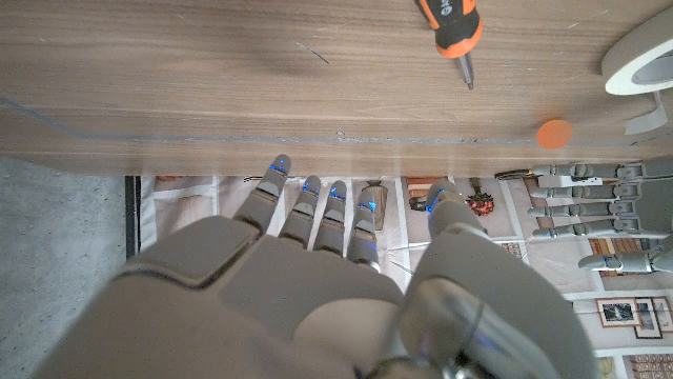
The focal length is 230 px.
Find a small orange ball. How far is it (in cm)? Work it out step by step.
Location: (554, 133)
Edge pixels: (554, 119), (554, 148)
Size in pixels = 148 - 119 = 29 px
Real size ≈ 4.4 cm
Distance = focal length × real size / size in pixels = 230 × 4.4 / 29 = 34.9 cm
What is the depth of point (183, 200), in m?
0.638
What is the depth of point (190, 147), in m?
0.436
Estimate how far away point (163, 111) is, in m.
0.312
